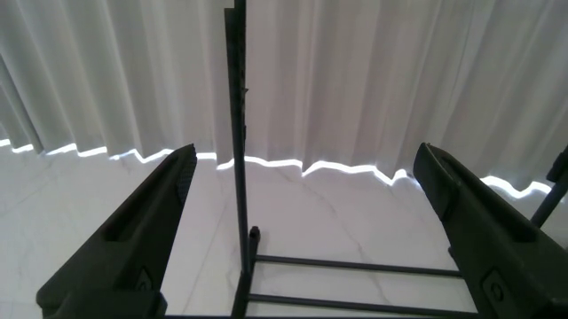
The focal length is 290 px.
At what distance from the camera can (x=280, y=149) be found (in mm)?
1414

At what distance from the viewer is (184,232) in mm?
1065

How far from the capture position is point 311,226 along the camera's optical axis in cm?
111.7

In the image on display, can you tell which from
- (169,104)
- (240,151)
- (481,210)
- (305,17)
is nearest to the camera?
(481,210)

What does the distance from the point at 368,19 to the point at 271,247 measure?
923mm

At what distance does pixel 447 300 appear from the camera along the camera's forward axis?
0.876 m

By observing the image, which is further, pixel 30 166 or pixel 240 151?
pixel 30 166

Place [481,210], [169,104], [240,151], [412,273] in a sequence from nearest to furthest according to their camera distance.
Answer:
[481,210]
[240,151]
[412,273]
[169,104]

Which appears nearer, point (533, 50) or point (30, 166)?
point (533, 50)

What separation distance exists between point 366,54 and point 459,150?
0.638 metres

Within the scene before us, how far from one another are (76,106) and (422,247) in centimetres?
160.8

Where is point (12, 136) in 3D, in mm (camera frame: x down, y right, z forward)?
(-128, -1351, 1417)

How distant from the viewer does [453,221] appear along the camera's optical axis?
0.177 metres

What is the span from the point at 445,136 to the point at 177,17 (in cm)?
124.0

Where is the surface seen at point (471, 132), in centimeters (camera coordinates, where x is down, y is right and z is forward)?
(-13.1, 84.2, 128.8)

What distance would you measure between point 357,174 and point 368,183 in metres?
0.079

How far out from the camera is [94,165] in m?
1.371

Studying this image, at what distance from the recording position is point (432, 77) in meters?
1.175

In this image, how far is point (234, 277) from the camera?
0.916 metres

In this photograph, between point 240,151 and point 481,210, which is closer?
point 481,210

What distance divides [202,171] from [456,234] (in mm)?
1289

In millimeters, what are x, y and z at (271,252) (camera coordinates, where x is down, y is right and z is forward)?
(317, -44, 1008)

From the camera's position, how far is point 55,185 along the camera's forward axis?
1249 millimetres
